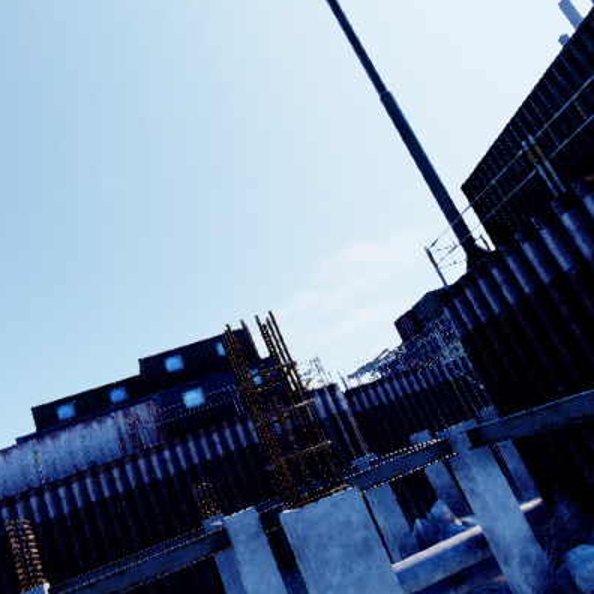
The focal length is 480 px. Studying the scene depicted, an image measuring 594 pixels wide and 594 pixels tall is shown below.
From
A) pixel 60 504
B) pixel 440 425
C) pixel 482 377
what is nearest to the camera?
pixel 482 377

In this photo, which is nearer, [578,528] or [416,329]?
[578,528]

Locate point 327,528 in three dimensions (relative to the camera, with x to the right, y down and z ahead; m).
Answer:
(0.25, 1.94, 3.81)

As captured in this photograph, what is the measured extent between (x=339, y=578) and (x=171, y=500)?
585 inches

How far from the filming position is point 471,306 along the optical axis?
41.4ft

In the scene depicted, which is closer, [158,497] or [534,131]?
[534,131]

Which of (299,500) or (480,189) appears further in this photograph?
(480,189)

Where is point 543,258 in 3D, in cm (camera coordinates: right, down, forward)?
(480, -64, 1049)

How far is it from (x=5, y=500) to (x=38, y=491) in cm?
113

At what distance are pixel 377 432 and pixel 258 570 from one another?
17.0m

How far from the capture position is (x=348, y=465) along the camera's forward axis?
19.0 meters

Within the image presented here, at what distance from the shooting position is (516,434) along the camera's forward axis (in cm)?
890

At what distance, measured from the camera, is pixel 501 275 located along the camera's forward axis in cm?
1145

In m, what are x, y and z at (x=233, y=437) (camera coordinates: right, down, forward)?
(-2.56, 5.62, 18.30)

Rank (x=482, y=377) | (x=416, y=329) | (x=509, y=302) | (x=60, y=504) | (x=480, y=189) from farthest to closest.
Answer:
(x=416, y=329) > (x=60, y=504) > (x=480, y=189) > (x=482, y=377) > (x=509, y=302)

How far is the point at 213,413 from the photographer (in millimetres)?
20880

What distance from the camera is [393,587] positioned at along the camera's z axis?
3.74m

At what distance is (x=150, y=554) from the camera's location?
11868mm

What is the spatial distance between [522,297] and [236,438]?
11537 millimetres

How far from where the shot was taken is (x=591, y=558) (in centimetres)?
831

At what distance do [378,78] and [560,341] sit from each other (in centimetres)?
886

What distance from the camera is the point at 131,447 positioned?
19.2 meters

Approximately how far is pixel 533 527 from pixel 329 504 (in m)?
10.2
